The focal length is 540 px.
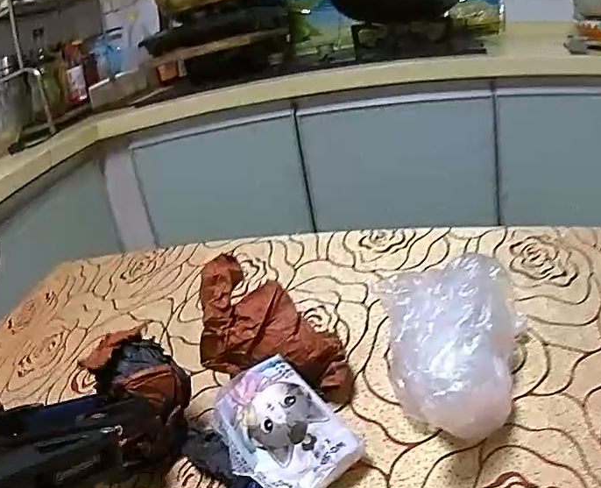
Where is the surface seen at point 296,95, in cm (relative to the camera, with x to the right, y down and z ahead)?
(-1.8, -27.4, 98.3)

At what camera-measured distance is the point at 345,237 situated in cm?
50.9

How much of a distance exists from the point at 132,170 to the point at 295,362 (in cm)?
91.9

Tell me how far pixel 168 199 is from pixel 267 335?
0.874 m

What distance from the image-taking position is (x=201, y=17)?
3.796ft

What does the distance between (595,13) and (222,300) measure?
1.323m

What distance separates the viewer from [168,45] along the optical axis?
1129mm

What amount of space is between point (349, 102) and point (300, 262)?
55.9 cm

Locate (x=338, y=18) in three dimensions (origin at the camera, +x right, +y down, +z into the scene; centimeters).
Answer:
(7.1, -63.1, 142.4)

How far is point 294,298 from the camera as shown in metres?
0.431

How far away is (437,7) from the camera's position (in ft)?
3.584

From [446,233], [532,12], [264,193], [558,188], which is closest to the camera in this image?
[446,233]

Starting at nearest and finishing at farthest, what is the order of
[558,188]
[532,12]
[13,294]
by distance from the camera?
[13,294] → [558,188] → [532,12]

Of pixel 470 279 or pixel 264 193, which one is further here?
pixel 264 193

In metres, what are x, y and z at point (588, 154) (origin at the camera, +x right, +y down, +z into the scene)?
(0.523, -0.186, 0.902)

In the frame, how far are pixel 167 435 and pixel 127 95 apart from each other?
1.228 meters

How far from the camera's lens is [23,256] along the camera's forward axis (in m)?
0.856

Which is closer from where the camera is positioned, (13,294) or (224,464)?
(224,464)

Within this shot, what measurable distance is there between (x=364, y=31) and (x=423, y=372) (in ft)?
3.599

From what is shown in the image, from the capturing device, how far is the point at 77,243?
1023 millimetres

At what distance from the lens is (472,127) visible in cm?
93.8

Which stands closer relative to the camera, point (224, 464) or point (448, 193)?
point (224, 464)

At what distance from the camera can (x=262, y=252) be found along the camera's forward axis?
52.3 centimetres
